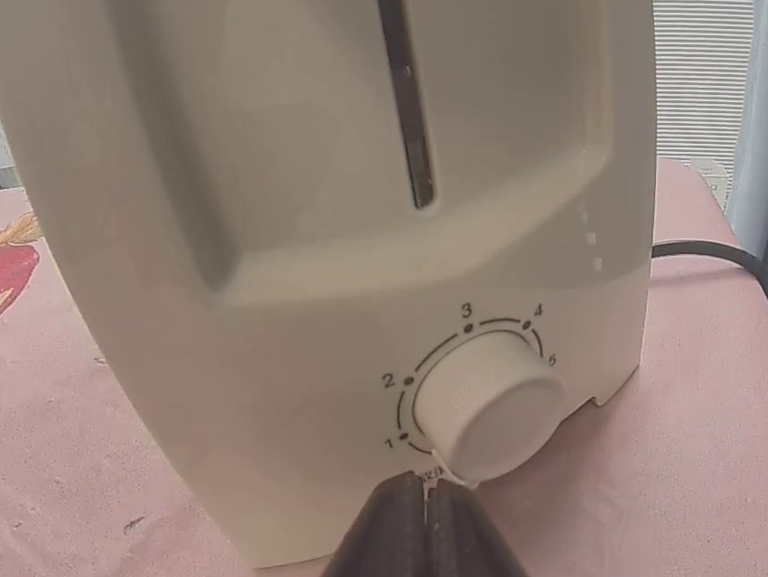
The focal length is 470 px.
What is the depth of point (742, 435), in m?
0.114
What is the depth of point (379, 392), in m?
0.085
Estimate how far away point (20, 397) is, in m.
0.165
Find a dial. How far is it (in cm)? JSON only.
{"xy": [486, 406], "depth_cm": 8.1}
